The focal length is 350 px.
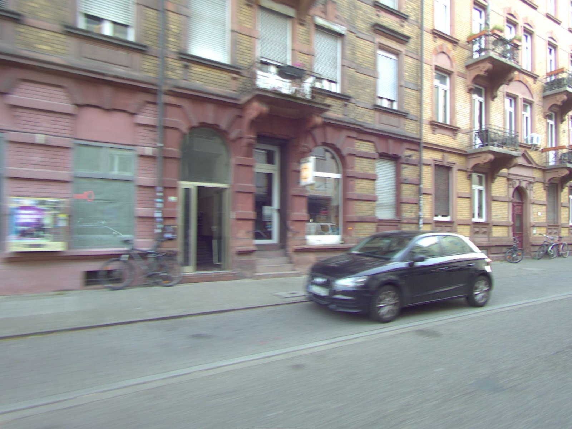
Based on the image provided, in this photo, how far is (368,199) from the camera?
39.1 ft

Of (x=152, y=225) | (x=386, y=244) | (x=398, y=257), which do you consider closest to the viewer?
(x=398, y=257)

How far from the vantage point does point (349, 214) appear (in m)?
11.2

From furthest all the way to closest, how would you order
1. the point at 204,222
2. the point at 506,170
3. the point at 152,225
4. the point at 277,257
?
the point at 506,170 > the point at 204,222 > the point at 277,257 > the point at 152,225

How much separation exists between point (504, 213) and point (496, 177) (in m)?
1.70

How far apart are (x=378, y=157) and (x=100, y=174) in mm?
8936

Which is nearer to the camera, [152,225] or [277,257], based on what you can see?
[152,225]

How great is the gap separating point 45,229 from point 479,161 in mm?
14823

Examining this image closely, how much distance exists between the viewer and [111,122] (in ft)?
25.7

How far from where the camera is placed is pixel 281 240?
10506 millimetres

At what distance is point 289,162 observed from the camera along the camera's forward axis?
10.2 metres

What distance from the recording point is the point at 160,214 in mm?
8169

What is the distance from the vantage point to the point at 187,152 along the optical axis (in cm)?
1369

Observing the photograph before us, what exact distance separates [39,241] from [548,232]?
72.6ft

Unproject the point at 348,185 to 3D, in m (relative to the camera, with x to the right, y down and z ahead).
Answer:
(1.98, -0.89, 11.31)

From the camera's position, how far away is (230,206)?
370 inches

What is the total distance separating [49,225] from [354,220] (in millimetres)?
8369

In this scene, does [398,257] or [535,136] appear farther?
[535,136]

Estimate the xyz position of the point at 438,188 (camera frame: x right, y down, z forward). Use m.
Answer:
(6.08, -1.00, 14.21)

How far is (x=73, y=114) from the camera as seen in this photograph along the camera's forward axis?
24.4ft

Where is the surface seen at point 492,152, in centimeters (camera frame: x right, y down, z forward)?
(857, -248, 1489)

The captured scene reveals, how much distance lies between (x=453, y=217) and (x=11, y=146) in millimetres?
14414

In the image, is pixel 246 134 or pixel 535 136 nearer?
pixel 246 134
